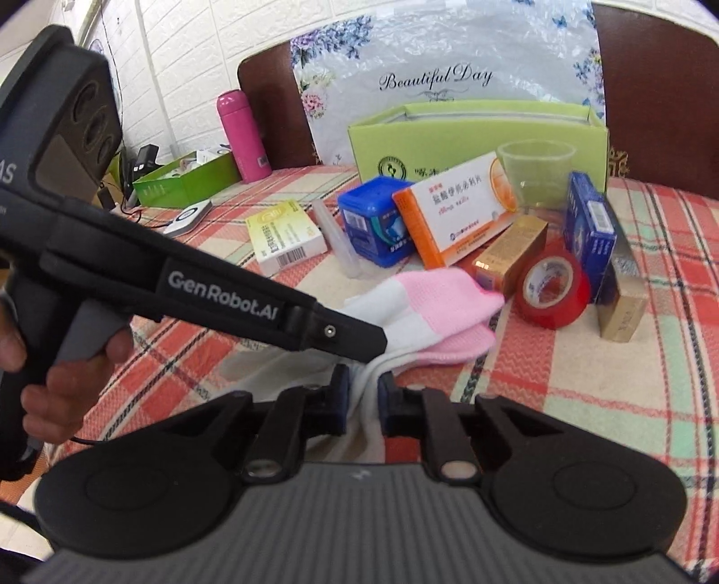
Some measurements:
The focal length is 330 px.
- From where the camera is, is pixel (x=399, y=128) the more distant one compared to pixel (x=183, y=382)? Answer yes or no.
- Yes
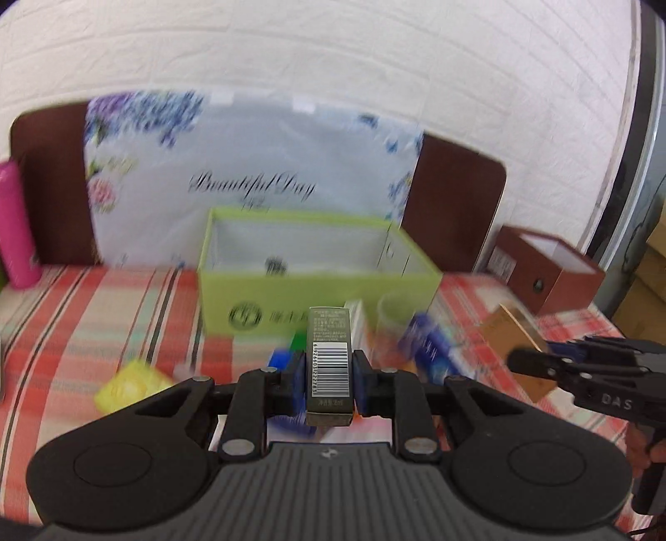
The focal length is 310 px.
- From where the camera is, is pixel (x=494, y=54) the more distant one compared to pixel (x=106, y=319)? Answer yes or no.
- Yes
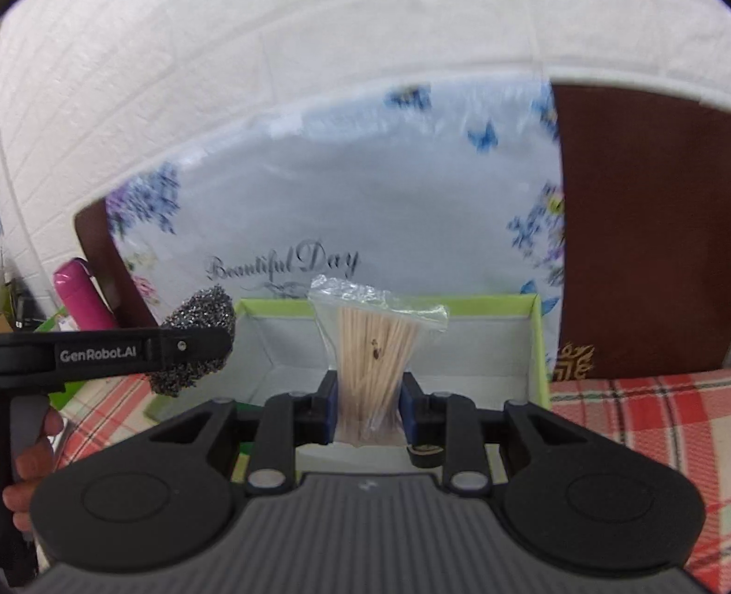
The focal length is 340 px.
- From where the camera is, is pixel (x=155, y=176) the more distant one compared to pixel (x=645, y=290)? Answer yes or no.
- Yes
